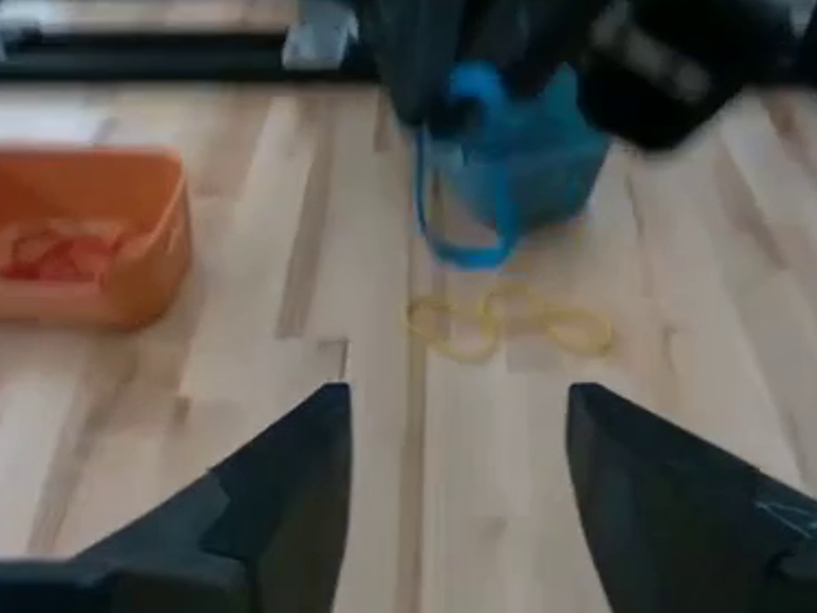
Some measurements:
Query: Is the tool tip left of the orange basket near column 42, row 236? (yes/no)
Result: No
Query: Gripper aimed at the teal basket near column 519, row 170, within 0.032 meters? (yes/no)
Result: No
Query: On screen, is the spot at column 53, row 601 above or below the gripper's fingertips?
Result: The spot at column 53, row 601 appears below the gripper's fingertips in the picture.
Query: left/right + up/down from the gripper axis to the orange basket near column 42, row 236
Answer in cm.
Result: Move the gripper 24.1 centimeters left and 7.0 centimeters down.
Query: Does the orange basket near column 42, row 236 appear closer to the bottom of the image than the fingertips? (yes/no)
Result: No.
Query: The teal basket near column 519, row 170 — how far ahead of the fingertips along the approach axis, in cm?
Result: 32.3 centimeters ahead.
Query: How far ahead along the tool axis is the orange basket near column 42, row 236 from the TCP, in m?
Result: 0.345 meters ahead.
